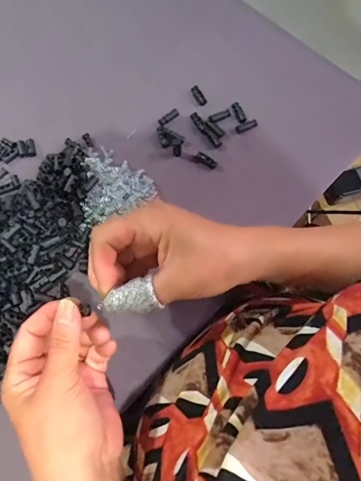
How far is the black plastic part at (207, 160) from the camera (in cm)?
39.3
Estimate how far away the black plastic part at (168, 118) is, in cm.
41.0
